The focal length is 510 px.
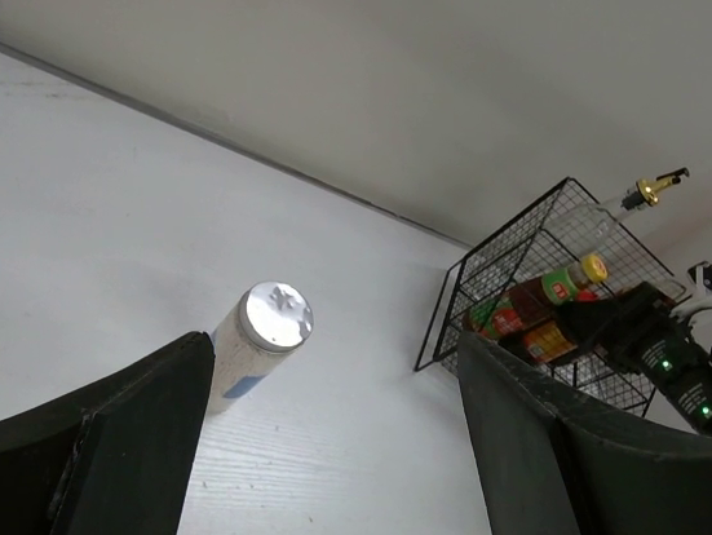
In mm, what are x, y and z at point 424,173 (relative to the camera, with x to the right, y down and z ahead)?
(102, -139, 762)

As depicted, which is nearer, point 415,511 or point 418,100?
point 415,511

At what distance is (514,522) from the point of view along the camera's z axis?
95mm

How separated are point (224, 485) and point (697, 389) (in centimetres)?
40.0

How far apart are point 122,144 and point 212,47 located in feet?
0.49

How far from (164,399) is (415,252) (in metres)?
0.68

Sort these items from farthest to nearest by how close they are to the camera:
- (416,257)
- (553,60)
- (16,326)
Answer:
1. (416,257)
2. (553,60)
3. (16,326)

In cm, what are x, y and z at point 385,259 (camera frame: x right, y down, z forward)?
(4.2, -1.1, 72.0)

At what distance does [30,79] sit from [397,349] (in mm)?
508

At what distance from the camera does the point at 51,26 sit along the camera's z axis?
0.54m

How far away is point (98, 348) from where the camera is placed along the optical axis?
426mm

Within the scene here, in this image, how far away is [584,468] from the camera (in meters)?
0.07

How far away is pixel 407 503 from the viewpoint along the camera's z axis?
0.52 metres

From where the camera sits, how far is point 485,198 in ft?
2.68

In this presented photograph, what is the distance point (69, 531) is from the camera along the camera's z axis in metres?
0.07

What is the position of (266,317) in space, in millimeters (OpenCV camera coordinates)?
(-64, 36, 361)

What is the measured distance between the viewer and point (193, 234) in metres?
0.55

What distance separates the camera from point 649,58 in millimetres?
637

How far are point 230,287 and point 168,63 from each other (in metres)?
0.27

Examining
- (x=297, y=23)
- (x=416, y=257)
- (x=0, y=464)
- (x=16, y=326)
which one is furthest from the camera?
(x=416, y=257)

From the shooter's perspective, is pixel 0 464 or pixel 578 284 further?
pixel 578 284

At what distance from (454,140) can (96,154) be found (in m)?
0.46

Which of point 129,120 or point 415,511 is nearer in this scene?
point 415,511
